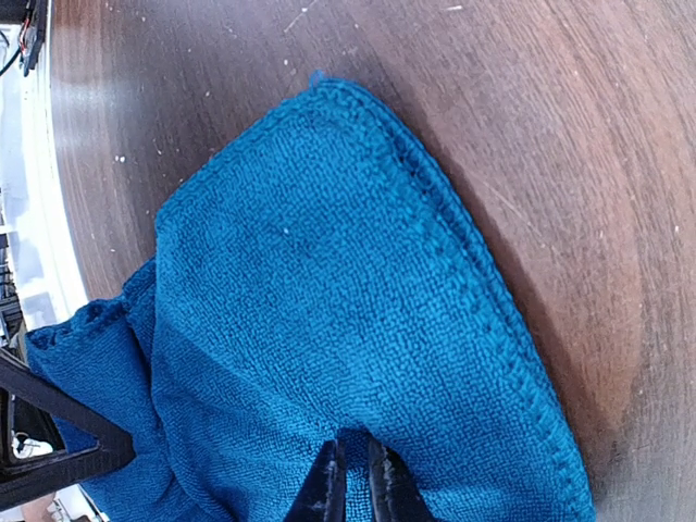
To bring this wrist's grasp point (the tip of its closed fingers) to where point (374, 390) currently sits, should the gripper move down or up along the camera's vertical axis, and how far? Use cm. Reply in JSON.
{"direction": "up", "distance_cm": 2.6}

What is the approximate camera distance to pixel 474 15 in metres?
0.061

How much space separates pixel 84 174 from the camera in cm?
17.8

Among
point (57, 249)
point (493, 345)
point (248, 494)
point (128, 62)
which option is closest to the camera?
point (493, 345)

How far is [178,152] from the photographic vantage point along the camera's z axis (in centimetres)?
11.8

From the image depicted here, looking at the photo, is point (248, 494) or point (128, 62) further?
point (128, 62)

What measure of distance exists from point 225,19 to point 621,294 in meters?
0.130

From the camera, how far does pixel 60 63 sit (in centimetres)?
19.5

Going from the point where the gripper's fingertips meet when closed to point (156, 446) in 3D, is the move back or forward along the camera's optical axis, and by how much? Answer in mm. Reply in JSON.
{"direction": "forward", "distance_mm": 27}

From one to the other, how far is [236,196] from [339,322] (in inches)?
1.57

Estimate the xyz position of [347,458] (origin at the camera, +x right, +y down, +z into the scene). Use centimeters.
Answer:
(-0.1, 5.0, 8.4)

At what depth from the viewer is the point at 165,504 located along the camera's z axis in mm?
113

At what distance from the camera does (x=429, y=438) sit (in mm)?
74

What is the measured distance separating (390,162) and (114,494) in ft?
0.513

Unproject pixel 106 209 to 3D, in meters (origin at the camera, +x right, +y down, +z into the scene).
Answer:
(-0.131, -0.026, 0.164)

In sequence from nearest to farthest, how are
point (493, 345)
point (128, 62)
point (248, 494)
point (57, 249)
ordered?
point (493, 345), point (248, 494), point (128, 62), point (57, 249)

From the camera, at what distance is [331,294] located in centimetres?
7.9

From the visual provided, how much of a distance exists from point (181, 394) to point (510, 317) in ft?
0.354

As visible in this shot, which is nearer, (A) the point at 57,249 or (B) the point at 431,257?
(B) the point at 431,257

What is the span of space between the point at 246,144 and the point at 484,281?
0.063 m

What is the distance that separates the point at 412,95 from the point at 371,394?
0.065 m

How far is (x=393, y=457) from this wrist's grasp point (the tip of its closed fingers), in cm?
1.7

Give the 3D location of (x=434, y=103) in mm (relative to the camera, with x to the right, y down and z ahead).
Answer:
(17, -32, 71)

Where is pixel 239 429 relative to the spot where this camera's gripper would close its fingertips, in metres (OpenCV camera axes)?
(-0.037, -0.002, 0.010)

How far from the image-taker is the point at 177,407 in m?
0.115

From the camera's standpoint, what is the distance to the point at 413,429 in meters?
0.075

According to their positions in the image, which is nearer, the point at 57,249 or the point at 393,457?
the point at 393,457
